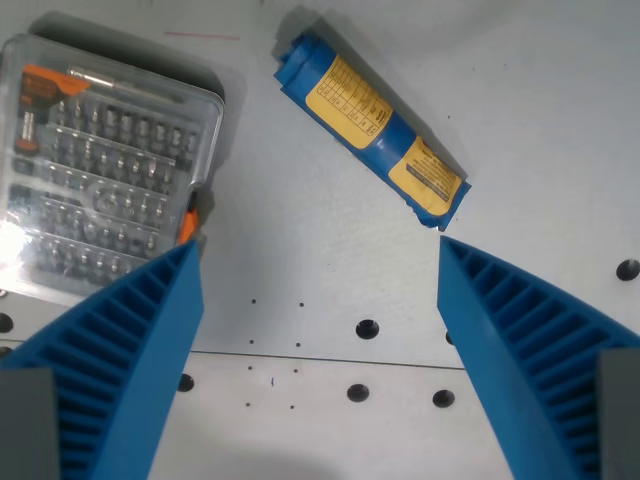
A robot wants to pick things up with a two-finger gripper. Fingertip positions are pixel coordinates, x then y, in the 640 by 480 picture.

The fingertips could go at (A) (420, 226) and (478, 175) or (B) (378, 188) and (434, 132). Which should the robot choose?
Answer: B

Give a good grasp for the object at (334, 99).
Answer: [[342, 164], [409, 95]]

